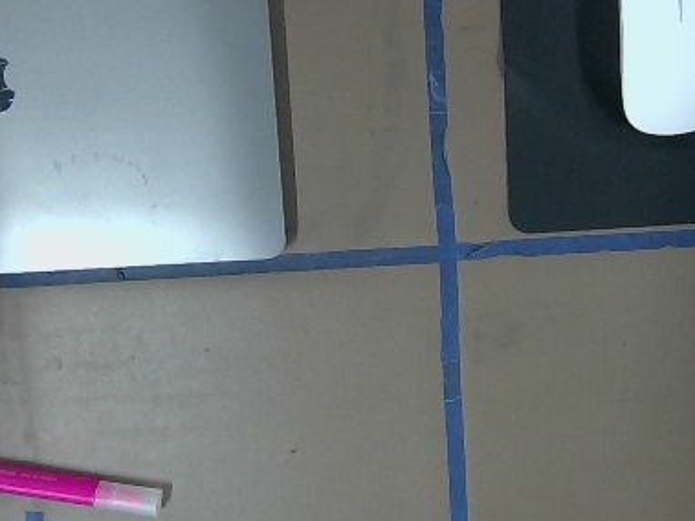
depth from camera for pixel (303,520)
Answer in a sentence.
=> Pixel (303,520) has a depth from the camera of 495 mm.
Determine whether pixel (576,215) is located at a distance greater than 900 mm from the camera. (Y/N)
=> N
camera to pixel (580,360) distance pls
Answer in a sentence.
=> The photo places pixel (580,360) at a depth of 473 mm.
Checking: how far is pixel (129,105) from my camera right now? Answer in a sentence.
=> The photo places pixel (129,105) at a depth of 455 mm.
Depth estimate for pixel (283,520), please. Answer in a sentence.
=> Pixel (283,520) appears at a camera distance of 496 mm.
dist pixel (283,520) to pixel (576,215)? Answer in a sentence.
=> The estimated distance from pixel (576,215) to pixel (283,520) is 241 mm.
